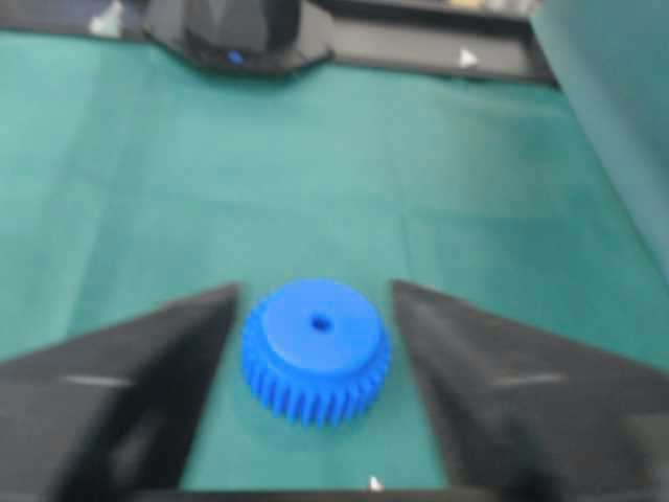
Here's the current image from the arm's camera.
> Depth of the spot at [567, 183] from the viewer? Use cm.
About 54 centimeters
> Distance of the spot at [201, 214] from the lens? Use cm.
About 46 centimeters
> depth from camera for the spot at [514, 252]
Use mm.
About 479 millimeters
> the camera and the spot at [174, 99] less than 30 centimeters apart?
No
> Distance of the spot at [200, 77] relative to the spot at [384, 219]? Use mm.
About 219 millimeters
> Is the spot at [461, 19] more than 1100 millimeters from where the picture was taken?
No
